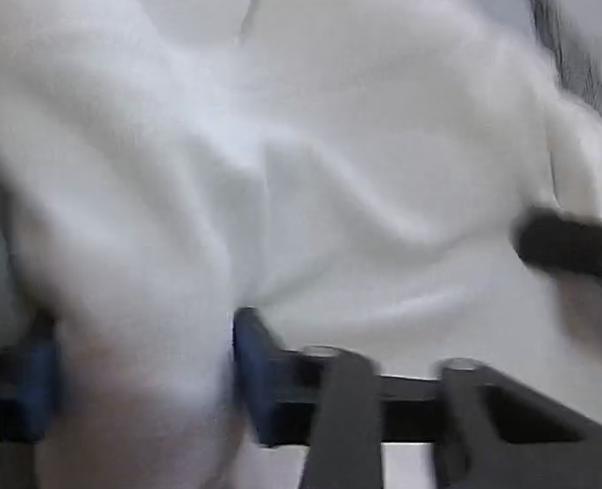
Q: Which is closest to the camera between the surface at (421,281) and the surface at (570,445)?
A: the surface at (570,445)
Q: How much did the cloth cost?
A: Can't tell from the photo.
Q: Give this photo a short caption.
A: Gripper at a white cloth
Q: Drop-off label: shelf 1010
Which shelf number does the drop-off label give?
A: The label gives shelf 1010.
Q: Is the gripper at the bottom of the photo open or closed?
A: The gripper is open, with part of the cloth between its jaws.
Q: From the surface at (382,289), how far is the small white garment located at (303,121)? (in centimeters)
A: 5.4 centimeters
